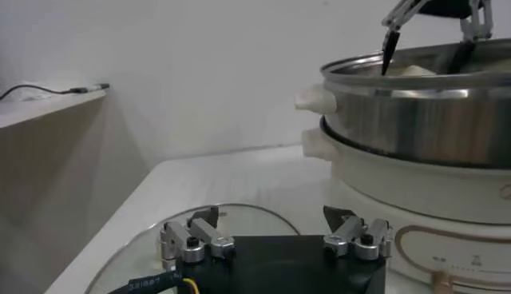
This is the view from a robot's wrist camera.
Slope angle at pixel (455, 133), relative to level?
about 90 deg

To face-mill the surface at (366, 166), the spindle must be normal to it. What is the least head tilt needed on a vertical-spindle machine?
about 76 deg

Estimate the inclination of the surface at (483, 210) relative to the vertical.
about 2 deg

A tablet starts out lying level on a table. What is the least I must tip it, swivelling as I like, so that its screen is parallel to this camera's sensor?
about 69 deg

